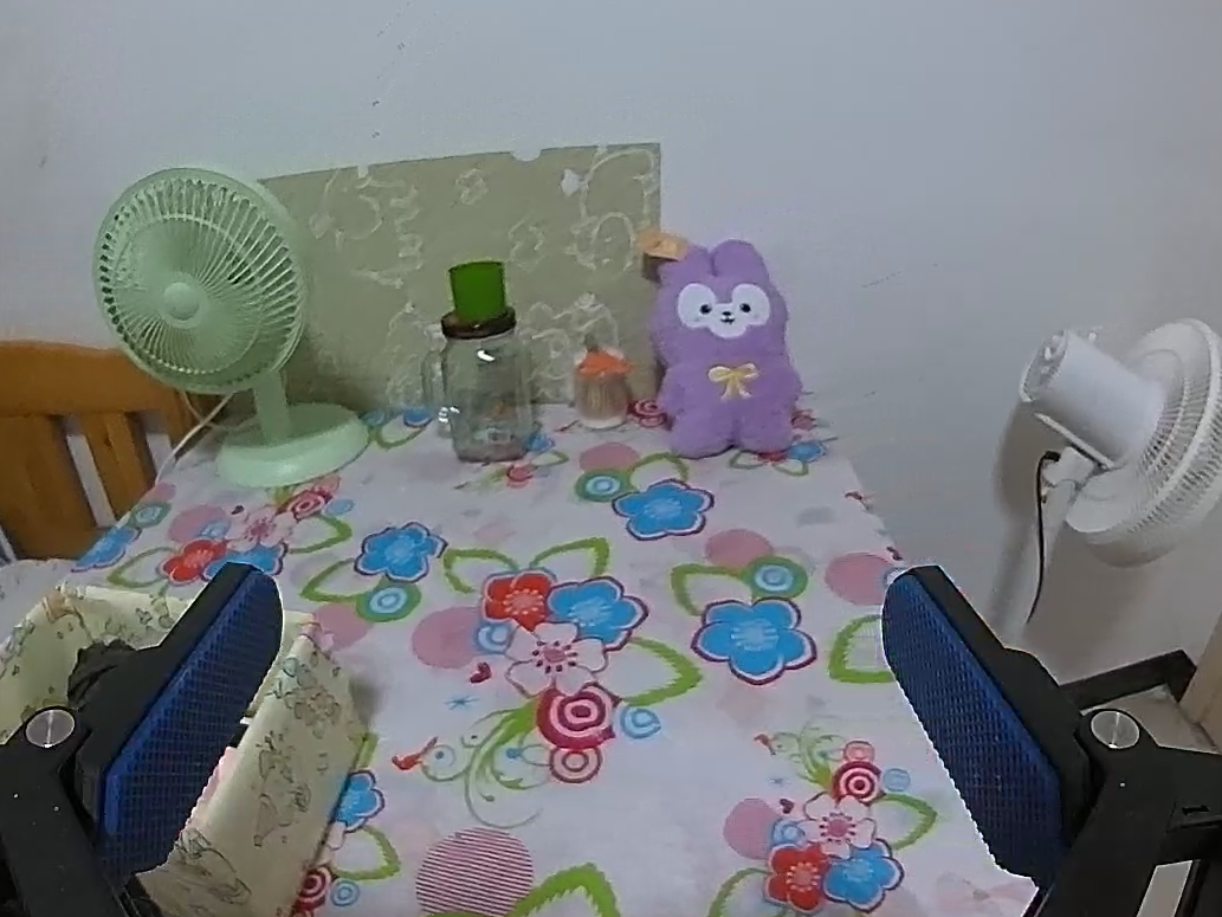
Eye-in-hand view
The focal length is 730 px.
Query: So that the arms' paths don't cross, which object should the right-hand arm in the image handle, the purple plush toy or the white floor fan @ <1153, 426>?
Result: the white floor fan
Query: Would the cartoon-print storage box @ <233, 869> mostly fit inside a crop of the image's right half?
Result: no
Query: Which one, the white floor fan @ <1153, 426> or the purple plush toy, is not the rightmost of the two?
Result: the purple plush toy
